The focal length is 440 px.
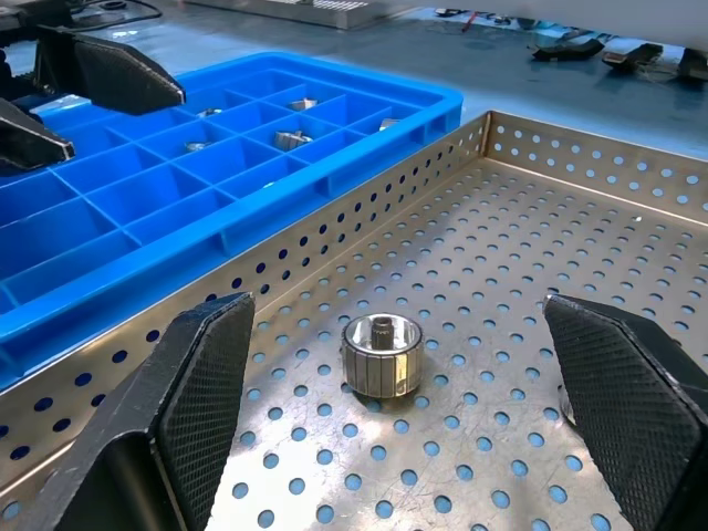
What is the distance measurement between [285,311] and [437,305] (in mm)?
80

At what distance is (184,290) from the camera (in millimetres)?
184

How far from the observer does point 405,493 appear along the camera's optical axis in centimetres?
15.8

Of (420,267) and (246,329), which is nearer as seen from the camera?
(246,329)

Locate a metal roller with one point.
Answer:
(382,356)

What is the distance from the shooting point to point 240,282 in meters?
0.210

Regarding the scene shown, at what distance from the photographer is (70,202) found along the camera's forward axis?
24.6 centimetres

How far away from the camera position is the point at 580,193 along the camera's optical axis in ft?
1.026

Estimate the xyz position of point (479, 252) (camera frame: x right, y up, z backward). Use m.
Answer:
(0.078, 0.010, -0.262)

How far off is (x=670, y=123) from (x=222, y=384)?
1.556 ft

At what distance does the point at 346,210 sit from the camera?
25.3 centimetres

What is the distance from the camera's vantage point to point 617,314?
3.19 inches

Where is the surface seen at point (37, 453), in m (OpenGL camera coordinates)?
(-0.116, -0.068, -0.160)

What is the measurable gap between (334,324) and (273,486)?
8.3cm

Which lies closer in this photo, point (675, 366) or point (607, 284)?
point (675, 366)

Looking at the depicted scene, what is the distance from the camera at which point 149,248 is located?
0.584 feet

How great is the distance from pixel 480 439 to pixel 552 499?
0.031 m
